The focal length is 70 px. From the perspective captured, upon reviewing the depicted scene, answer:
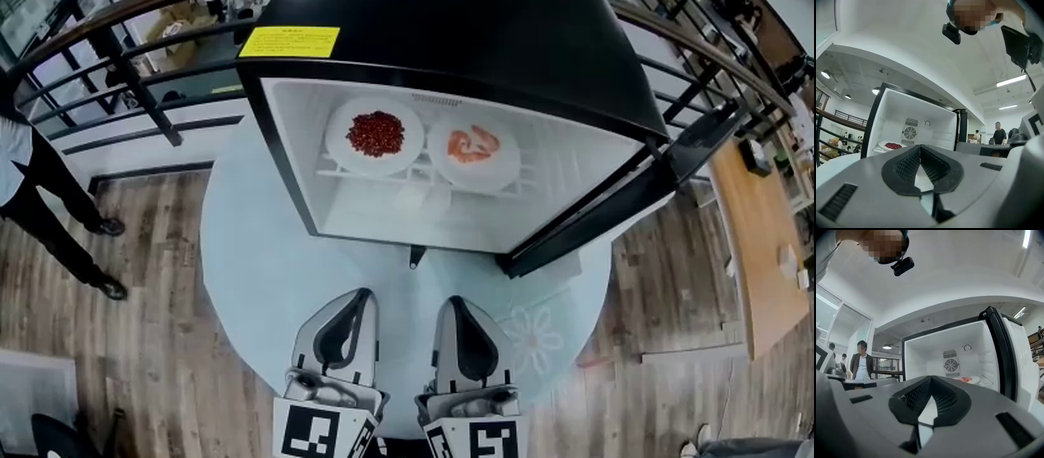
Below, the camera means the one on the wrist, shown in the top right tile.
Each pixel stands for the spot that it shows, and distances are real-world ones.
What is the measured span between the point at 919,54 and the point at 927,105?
172.1 cm

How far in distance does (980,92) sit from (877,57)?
4242mm

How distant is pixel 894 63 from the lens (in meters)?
0.909

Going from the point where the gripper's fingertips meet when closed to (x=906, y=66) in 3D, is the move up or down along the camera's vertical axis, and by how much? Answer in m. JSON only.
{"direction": "up", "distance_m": 0.910}

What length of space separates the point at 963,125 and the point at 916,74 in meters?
1.241

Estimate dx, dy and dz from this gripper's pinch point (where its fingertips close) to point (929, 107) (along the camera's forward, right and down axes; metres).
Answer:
(0.208, 0.009, -0.081)

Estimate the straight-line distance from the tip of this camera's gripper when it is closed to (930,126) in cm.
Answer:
39.4

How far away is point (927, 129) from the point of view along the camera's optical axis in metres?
0.488

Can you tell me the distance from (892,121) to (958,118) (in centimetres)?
38.6

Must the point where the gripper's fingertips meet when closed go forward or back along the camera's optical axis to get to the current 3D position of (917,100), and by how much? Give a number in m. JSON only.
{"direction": "forward", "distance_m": 0.157}

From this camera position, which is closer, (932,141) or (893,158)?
(893,158)

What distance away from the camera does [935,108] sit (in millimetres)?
323

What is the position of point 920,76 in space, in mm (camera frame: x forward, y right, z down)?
(1212, -172, -744)

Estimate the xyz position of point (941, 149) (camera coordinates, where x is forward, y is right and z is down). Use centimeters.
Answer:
(8.9, 1.6, 5.0)

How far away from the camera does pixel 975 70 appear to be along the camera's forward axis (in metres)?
2.340

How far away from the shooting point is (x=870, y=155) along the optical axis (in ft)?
0.497

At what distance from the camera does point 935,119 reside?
48.9cm

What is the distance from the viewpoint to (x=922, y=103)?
0.949 ft

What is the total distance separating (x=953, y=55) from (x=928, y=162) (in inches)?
114.29

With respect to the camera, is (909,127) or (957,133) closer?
(957,133)

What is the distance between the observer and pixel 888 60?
833mm

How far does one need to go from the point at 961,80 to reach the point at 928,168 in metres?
3.041

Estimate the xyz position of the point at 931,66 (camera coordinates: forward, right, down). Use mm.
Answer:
(1467, 81, -1169)

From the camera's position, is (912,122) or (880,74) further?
(880,74)

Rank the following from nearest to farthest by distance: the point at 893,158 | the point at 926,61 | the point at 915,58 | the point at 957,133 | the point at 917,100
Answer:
1. the point at 893,158
2. the point at 917,100
3. the point at 957,133
4. the point at 915,58
5. the point at 926,61

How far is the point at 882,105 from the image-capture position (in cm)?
20.0

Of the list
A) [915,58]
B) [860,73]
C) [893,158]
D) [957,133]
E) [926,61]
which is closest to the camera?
[893,158]
